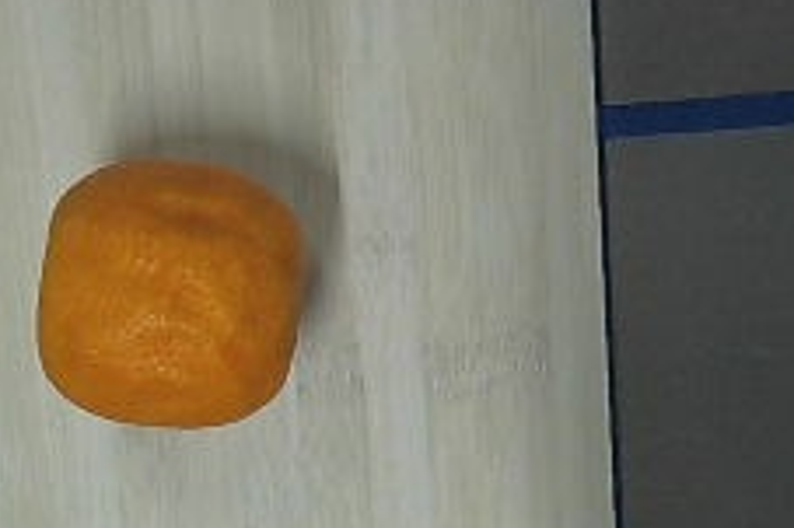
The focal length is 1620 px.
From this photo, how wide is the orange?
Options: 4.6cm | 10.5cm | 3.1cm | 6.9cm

6.9cm

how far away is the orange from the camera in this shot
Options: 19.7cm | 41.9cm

41.9cm

